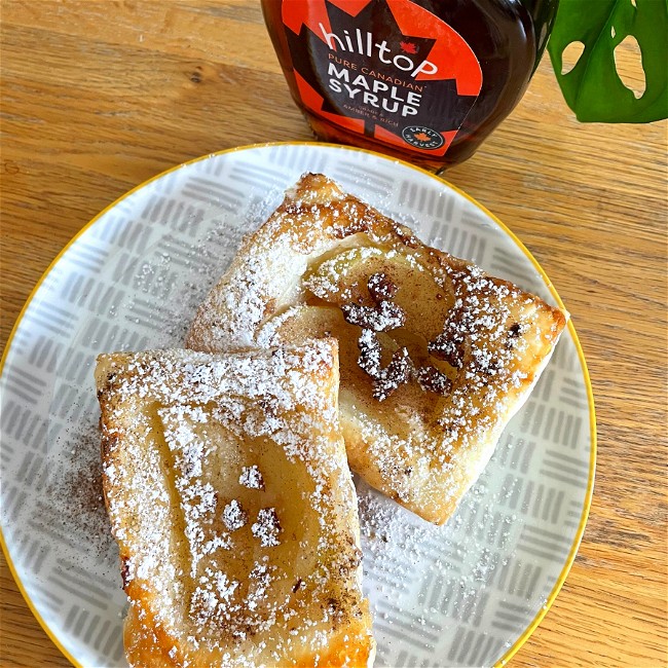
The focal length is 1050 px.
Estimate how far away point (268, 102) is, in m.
0.43
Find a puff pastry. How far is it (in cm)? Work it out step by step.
Position in the image: (386, 337)
Opposite edges: (257, 232), (501, 430)
Span in the image = √((501 - 257)² + (430 - 232)²) = 314 px
Physical span ≈ 10.7 cm
Depth = focal length × physical span / span in the image = 1050 × 10.7 / 314 = 35.8 cm
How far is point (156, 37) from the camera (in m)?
0.44
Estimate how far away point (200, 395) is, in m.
0.34
